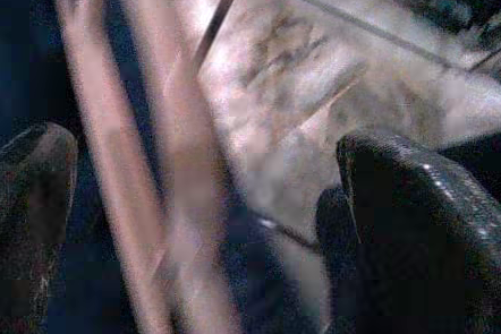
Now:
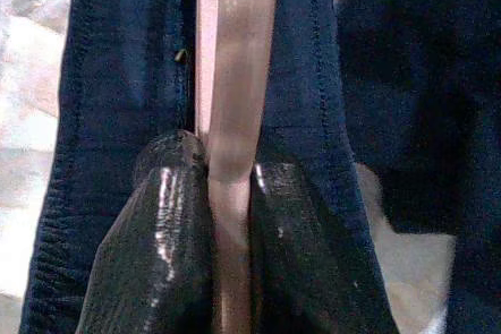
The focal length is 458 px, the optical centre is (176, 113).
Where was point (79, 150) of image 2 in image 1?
on the gripper
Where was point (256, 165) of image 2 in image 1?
moved
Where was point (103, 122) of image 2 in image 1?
moved
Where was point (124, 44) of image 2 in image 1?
moved
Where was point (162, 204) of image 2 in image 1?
moved
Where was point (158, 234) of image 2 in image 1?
moved
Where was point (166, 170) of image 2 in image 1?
moved
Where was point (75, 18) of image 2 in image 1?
moved
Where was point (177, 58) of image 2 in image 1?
moved
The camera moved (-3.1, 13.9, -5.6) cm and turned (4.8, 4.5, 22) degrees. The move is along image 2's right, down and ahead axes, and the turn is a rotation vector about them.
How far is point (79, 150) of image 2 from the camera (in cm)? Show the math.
Match in image 1: it moves with the camera, so can't triangulate
Depth by eye ≈ 11.1 cm
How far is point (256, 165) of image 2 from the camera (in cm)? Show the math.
Match in image 1: it moved, so can't triangulate
Depth by eye ≈ 7.2 cm
